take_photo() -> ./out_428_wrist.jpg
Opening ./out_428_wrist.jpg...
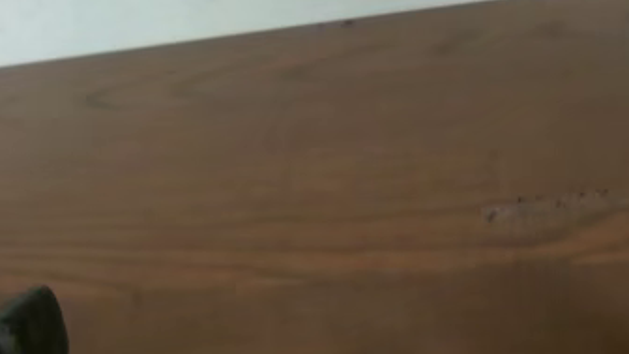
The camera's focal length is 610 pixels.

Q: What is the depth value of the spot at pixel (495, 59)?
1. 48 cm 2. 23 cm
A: 1.
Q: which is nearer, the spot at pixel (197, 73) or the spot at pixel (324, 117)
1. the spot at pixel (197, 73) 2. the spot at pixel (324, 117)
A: 2.
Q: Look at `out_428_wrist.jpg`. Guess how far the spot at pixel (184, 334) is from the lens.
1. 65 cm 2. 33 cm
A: 2.
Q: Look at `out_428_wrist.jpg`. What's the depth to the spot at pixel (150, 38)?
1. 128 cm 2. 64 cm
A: 2.
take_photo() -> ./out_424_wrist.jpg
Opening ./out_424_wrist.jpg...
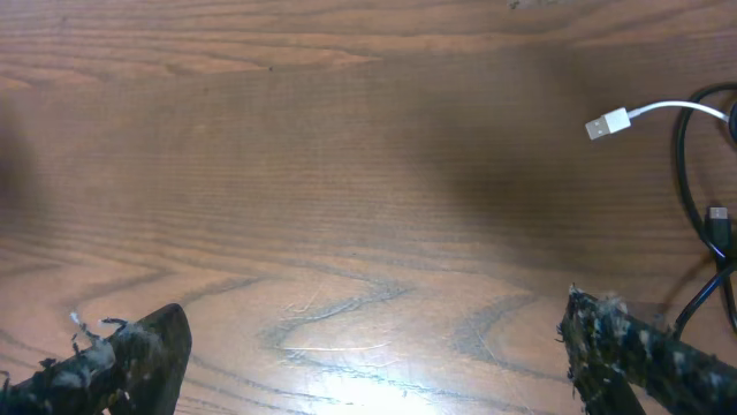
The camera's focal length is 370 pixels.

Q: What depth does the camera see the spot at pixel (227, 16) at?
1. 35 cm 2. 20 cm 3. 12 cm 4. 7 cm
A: 1.
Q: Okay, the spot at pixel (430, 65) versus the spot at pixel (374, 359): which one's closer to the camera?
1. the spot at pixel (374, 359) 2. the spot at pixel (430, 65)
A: 1.
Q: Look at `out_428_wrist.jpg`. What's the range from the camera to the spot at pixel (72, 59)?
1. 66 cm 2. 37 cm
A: 1.
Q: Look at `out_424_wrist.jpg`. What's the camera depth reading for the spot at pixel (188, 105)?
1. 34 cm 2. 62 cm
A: 1.
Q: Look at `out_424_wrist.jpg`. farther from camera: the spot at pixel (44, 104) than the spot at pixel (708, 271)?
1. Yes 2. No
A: 1.
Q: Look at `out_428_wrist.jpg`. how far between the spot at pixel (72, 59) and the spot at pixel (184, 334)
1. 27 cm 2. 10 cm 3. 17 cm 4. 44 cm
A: 4.
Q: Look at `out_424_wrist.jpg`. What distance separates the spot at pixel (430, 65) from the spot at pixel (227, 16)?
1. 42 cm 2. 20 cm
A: 2.
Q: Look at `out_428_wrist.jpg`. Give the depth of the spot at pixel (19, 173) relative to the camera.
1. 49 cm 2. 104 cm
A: 1.
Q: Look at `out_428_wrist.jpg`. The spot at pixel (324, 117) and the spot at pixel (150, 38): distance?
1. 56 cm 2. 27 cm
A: 2.
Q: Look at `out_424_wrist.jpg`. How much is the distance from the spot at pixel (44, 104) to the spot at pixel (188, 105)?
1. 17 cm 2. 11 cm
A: 1.
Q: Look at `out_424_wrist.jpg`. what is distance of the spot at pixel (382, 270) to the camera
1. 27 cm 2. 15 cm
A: 1.
